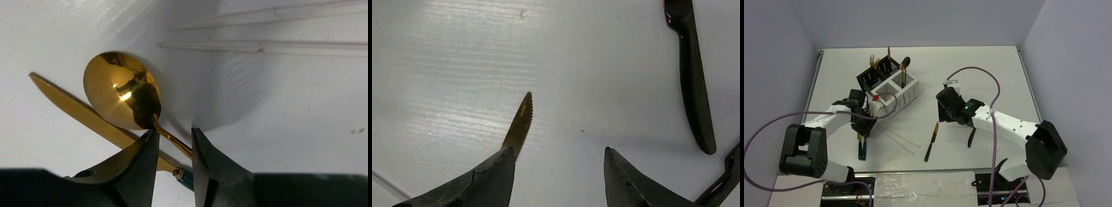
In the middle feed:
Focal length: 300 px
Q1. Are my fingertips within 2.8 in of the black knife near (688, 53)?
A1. nope

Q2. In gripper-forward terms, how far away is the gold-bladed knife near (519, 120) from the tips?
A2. 6.9 cm

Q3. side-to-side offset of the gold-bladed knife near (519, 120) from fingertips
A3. 3.5 cm left

